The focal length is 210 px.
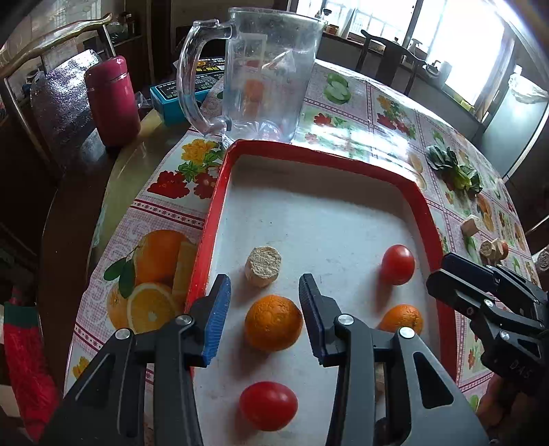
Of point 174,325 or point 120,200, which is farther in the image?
point 120,200

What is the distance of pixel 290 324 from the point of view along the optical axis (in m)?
0.105

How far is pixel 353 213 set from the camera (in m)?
0.186

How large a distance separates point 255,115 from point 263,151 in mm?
35

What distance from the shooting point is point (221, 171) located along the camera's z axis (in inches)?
6.07

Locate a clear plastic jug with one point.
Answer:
[264, 75]

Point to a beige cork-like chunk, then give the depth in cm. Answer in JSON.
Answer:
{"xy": [263, 261], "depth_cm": 13.3}

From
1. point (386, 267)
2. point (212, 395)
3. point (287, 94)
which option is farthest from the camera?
point (287, 94)

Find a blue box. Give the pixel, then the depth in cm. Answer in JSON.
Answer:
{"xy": [171, 100], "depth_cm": 21.0}

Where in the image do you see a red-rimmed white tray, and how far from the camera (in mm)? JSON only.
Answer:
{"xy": [343, 161], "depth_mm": 186}

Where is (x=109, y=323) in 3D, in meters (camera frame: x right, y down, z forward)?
(-0.110, 0.070, 0.109)

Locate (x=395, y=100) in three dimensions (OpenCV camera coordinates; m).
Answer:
(0.266, -0.250, 0.308)

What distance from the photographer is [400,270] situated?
134 millimetres

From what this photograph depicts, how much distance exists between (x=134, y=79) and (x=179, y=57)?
4.971 ft

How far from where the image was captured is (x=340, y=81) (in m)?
0.298

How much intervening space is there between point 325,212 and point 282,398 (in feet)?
0.488

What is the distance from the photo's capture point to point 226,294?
0.355ft

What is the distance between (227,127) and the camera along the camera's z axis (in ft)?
0.601

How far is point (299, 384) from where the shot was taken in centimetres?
10.7

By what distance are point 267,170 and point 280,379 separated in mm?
171

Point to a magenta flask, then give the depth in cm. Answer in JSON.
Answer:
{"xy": [112, 101], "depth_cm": 19.0}

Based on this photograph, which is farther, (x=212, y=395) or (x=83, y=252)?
(x=83, y=252)
